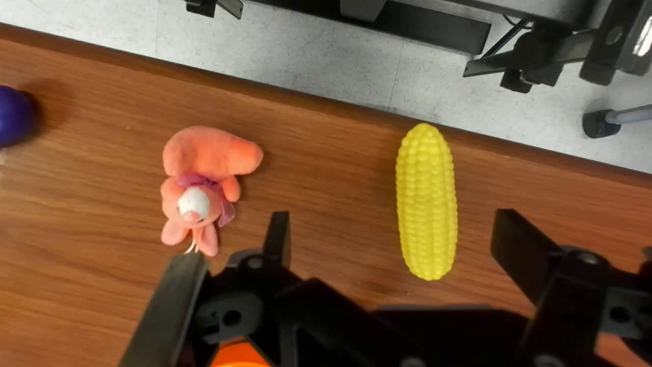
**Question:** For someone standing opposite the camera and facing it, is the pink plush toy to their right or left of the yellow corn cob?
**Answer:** right

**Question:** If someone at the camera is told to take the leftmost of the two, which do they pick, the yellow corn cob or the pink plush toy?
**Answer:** the pink plush toy

